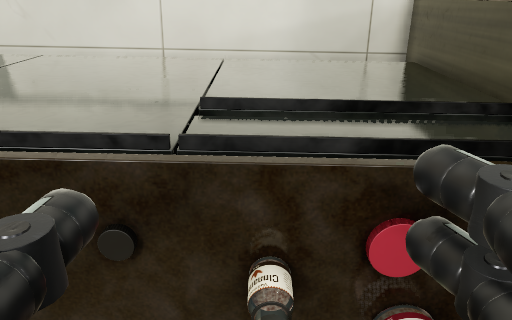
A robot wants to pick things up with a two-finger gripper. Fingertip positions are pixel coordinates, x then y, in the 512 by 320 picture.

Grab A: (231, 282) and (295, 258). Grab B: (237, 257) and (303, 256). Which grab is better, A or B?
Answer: A

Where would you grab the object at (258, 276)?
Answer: [[242, 273], [298, 274]]

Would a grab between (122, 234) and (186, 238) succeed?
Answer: No

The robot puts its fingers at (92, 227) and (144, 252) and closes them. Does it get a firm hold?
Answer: Yes

